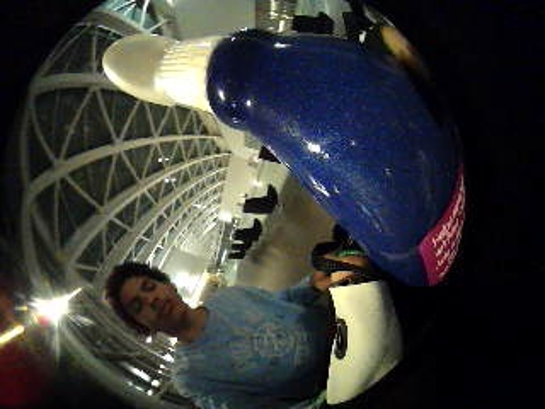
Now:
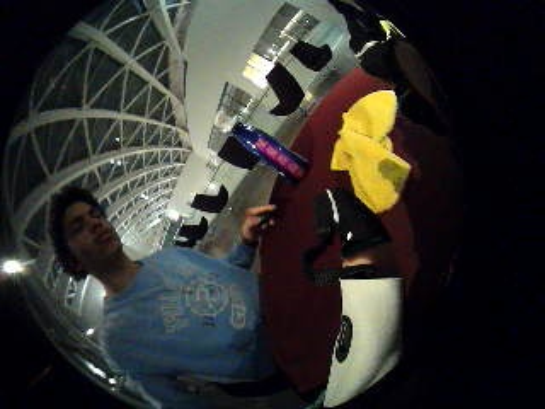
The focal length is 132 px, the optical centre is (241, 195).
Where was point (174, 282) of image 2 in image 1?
[242, 328]
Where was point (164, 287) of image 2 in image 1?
[232, 334]
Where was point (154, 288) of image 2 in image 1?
[223, 337]
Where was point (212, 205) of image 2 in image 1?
[262, 207]
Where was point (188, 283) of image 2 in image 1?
[255, 329]
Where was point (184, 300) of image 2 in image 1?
[253, 345]
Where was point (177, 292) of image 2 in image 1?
[246, 338]
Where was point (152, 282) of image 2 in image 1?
[221, 330]
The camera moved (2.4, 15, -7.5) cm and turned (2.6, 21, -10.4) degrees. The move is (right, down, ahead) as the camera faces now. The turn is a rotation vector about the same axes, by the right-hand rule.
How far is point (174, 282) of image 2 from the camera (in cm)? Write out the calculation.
Same point in image 1: (242, 328)
Lens distortion: too large to triangulate
Estimated depth ≈ 31.1 cm
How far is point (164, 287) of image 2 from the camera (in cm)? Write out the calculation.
Same point in image 1: (232, 334)
Lens distortion: too large to triangulate
Estimated depth ≈ 28.3 cm
